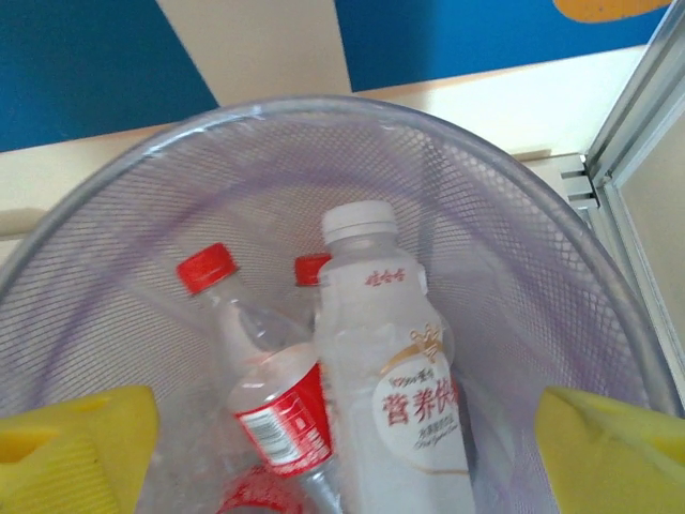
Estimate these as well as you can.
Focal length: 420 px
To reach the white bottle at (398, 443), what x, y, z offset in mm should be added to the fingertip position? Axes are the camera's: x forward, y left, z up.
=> (90, -24, -49)
